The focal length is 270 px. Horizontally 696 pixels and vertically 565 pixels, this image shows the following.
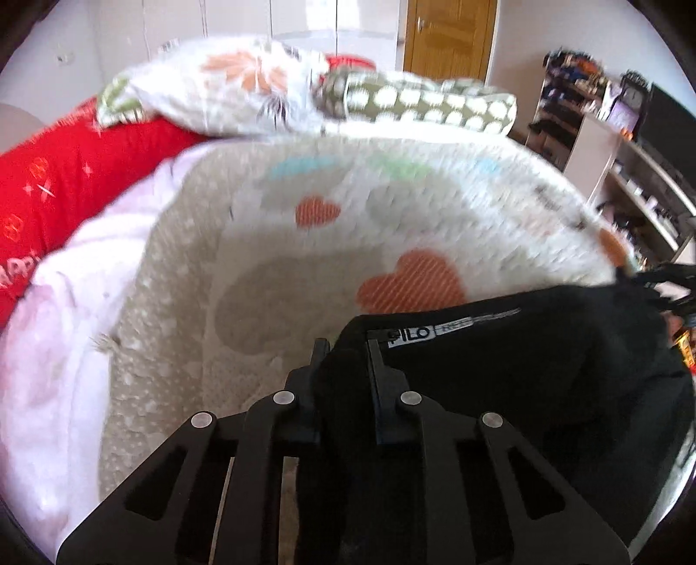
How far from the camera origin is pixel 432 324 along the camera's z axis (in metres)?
0.180

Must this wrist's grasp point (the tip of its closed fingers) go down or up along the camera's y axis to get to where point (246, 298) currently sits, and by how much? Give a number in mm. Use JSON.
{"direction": "up", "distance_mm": 23}

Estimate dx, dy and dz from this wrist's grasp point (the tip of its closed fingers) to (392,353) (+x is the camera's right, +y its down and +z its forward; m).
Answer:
(0.031, 0.010, 0.035)

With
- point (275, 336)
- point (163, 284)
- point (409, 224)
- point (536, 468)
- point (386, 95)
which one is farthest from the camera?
point (386, 95)

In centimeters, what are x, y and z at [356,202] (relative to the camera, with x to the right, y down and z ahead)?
(1.2, -8.5, 27.0)

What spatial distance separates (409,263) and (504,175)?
0.891 ft

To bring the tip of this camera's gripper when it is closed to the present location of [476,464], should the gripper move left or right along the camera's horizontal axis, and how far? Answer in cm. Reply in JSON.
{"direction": "right", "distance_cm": 3.8}

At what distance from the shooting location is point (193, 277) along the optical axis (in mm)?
213

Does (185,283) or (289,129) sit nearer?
(185,283)

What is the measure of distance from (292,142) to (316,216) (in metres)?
0.198

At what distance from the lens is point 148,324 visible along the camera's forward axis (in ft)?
0.597

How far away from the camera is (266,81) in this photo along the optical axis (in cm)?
35.4

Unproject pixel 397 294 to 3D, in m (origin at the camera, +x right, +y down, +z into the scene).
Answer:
(0.042, 0.008, 0.210)

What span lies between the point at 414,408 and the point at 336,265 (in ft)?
0.536

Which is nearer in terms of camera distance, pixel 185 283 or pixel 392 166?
pixel 185 283

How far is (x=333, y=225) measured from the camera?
0.825ft

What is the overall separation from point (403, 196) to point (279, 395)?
254 mm

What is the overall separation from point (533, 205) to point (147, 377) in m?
0.474

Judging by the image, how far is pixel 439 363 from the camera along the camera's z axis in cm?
16.3

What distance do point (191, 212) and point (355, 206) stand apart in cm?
18.6

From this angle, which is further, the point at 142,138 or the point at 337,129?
the point at 337,129

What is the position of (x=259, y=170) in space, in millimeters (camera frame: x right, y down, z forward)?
(-111, -149, 316)

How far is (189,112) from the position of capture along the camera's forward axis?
300mm

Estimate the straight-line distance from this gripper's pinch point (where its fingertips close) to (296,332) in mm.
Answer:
67

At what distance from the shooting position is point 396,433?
0.068m

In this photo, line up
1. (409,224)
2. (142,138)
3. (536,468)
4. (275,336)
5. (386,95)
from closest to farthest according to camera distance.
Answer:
(536,468)
(275,336)
(409,224)
(142,138)
(386,95)

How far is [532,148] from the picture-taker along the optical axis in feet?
5.292
